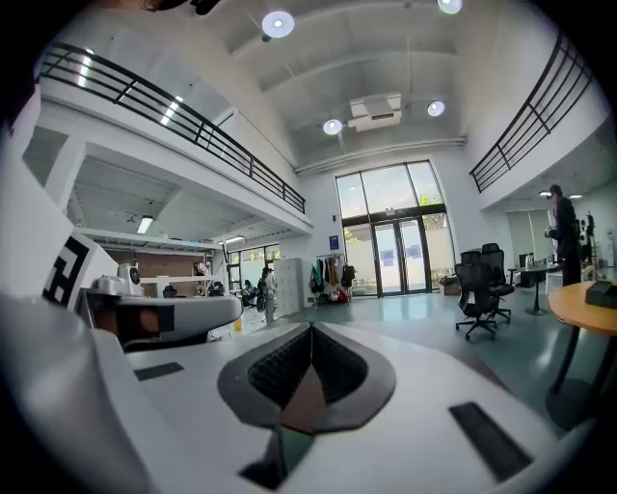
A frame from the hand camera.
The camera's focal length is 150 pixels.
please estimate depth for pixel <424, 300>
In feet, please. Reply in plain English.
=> Roughly 10.5 ft from the viewpoint.
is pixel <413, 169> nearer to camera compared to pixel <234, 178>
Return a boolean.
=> false
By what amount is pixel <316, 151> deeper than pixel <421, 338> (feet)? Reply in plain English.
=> 14.2 ft, approximately.
